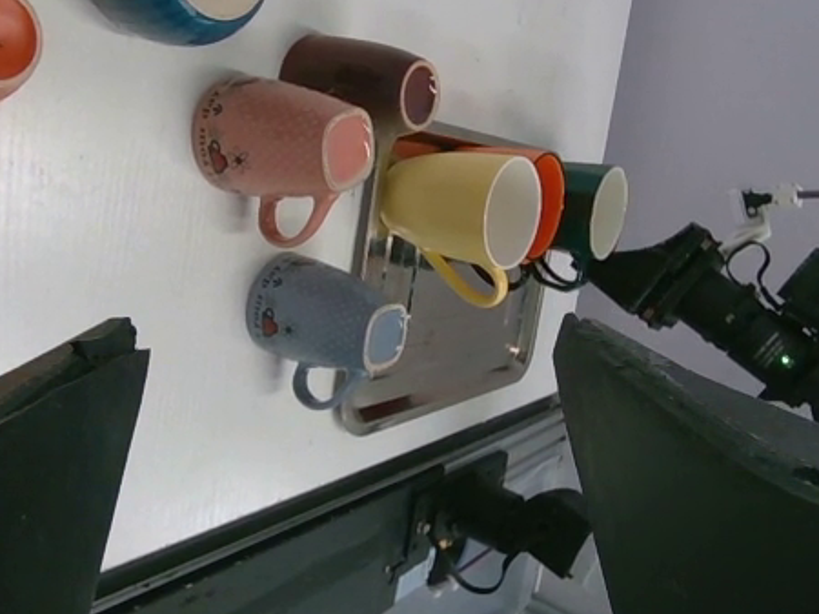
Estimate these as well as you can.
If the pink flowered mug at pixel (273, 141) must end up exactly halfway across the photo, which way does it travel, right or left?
Right
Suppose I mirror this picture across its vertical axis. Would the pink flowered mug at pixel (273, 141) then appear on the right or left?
Right
